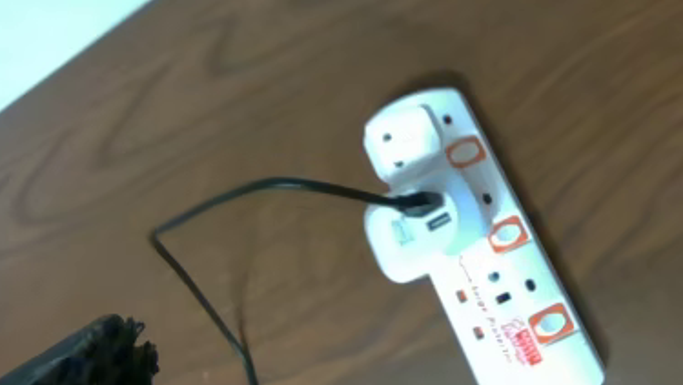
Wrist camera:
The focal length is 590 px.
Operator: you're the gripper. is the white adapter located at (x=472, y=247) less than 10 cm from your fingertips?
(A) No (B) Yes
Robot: (A) No
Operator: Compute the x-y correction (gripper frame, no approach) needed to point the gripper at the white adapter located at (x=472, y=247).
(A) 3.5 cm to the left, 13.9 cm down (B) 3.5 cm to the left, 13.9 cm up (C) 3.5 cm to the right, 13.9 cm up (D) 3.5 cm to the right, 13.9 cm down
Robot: (D) 3.5 cm to the right, 13.9 cm down
